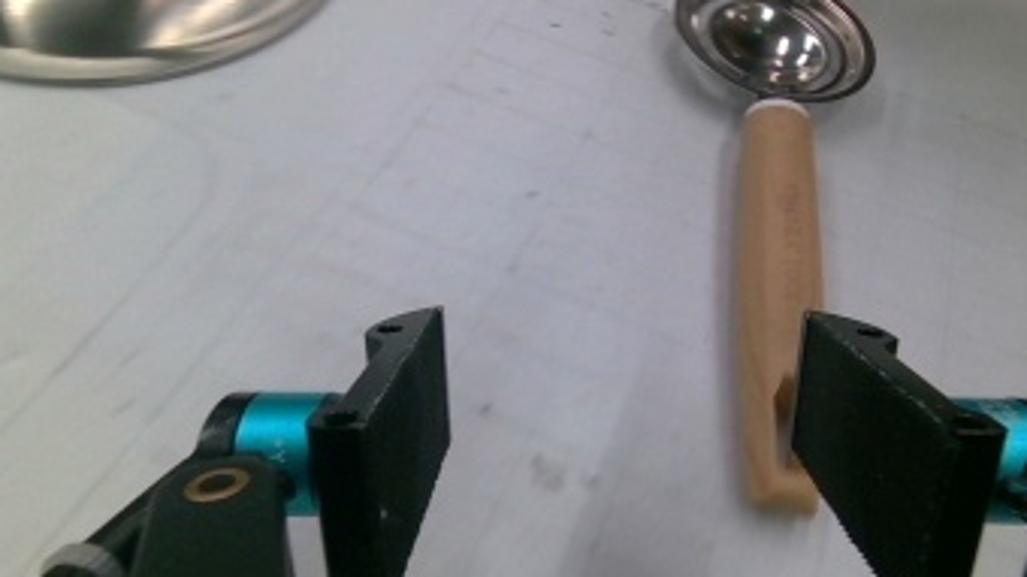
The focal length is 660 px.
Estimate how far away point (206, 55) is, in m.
0.202
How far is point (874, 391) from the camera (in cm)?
8.1
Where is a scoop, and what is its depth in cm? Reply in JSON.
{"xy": [777, 37], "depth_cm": 23.0}
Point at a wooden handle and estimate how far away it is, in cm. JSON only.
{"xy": [777, 240], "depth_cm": 17.3}
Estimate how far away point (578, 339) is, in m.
0.170
